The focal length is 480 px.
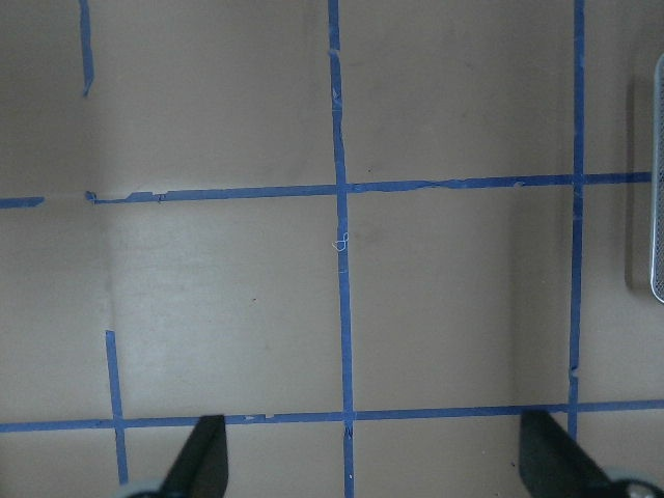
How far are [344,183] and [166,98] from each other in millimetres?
195

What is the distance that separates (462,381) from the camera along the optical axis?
1.675ft

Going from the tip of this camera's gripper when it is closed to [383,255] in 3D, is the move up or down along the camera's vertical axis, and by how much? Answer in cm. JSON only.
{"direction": "up", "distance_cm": 5.1}

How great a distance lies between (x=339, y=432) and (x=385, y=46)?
399 mm

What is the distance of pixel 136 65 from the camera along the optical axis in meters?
0.47

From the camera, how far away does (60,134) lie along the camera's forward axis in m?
0.48

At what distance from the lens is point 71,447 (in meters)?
0.52

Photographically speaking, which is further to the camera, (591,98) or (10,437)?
(10,437)

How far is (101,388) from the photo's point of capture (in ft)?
1.68

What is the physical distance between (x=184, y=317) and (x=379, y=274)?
20.8 cm

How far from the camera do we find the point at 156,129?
48.0 centimetres

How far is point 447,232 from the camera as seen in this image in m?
0.49

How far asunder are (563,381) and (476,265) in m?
0.16

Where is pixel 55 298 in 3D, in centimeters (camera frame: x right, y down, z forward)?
(-28.9, 5.1, 50.0)

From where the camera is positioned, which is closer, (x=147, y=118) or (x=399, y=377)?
(x=147, y=118)

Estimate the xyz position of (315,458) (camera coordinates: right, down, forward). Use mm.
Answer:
(-20, 226, 521)

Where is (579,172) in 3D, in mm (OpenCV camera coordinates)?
(246, -77, 484)

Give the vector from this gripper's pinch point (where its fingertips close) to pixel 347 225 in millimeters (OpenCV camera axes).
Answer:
(1, -82, 331)

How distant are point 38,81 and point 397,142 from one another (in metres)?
0.36

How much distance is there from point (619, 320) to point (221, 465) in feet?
1.61

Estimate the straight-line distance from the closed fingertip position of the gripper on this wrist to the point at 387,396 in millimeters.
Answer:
369

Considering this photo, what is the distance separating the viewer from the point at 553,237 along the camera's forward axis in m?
0.49

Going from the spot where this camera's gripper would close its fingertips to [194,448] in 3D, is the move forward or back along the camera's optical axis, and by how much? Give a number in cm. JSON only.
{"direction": "back", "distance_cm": 3.6}

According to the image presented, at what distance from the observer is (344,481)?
52.4cm
